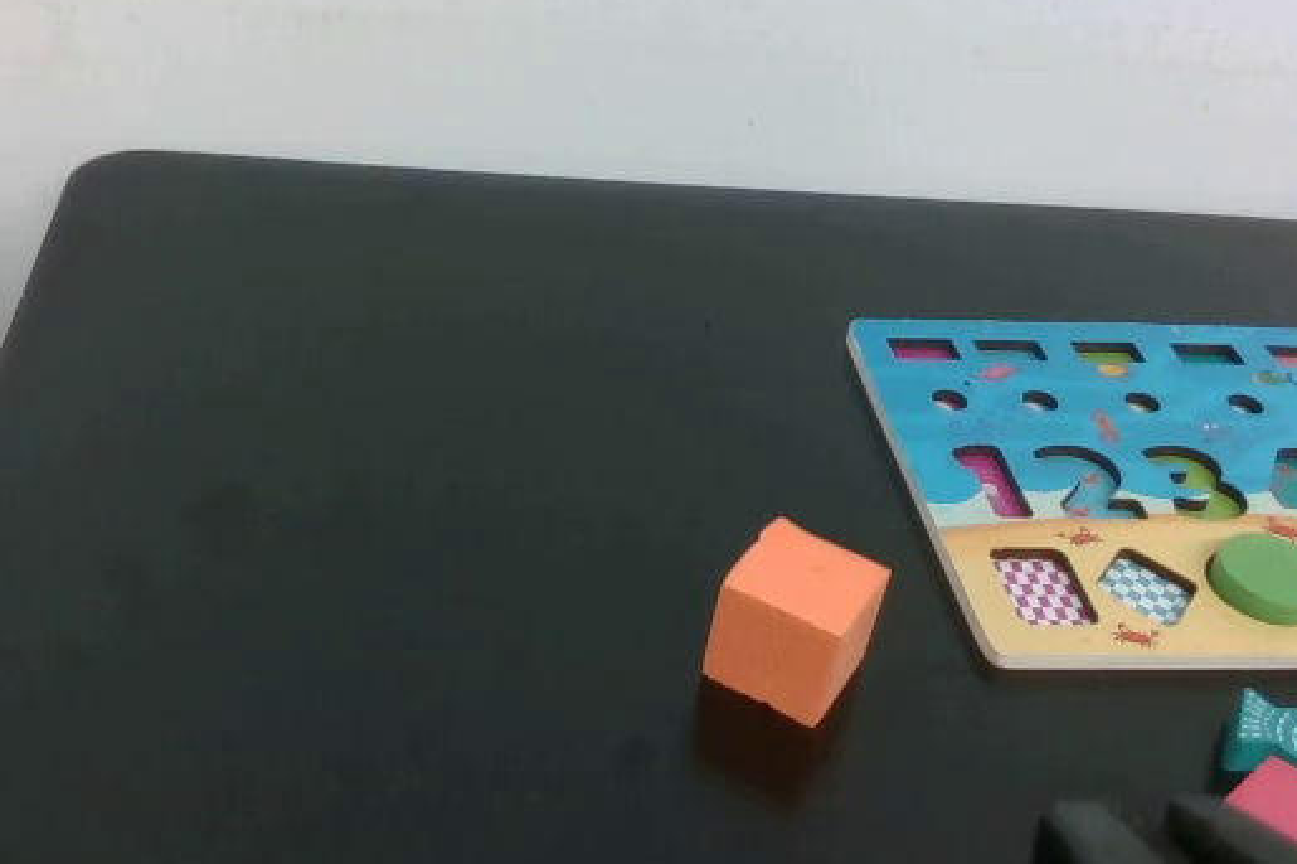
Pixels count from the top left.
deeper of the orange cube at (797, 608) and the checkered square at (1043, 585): the checkered square
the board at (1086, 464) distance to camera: 50 centimeters
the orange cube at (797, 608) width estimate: 4 centimeters
